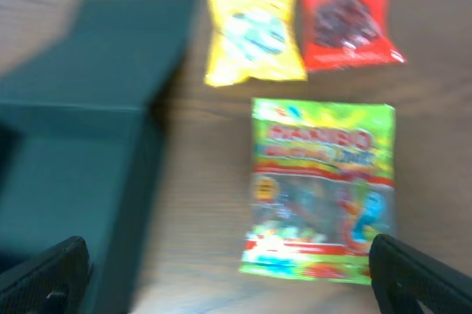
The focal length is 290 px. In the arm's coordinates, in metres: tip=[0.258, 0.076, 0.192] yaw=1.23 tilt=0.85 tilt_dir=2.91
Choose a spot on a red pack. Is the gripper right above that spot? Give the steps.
Red pack: at (346, 43)
Going straight down, the gripper lands at: (251, 272)
Offset right in the picture ≈ 0.119 m
Offset up in the picture ≈ 0.242 m
Picture right, in the arm's axes = (cos(yaw), sin(yaw)) = (cos(1.23), sin(1.23)) = (0.334, 0.942)
Picture up, in the arm's axes = (-sin(yaw), cos(yaw)) = (-0.942, 0.334)
Move = offset right × picture right + offset up × picture up = 0.119 × (0.334, 0.942) + 0.242 × (-0.942, 0.334) = (-0.188, 0.193) m
Target = tip + move = (0.258, 0.076) + (-0.188, 0.193) = (0.070, 0.269) m
Distance to move = √((-0.188)² + 0.193²) = 0.269 m
Lined up (within 0.02 m)? 0.269 ≥ 0.02, so no
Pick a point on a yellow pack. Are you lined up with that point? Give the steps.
Yellow pack: at (254, 51)
Going straight down, the gripper lands at: (251, 272)
Offset right in the picture ≈ 0.013 m
Offset up in the picture ≈ 0.242 m
Picture right, in the arm's axes = (cos(yaw), sin(yaw)) = (cos(1.23), sin(1.23)) = (0.334, 0.942)
Picture up, in the arm's axes = (-sin(yaw), cos(yaw)) = (-0.942, 0.334)
Move = offset right × picture right + offset up × picture up = 0.013 × (0.334, 0.942) + 0.242 × (-0.942, 0.334) = (-0.224, 0.093) m
Target = tip + move = (0.258, 0.076) + (-0.224, 0.093) = (0.034, 0.169) m
Distance to move = √((-0.224)² + 0.093²) = 0.243 m
Lined up (within 0.02 m)? 0.243 ≥ 0.02, so no
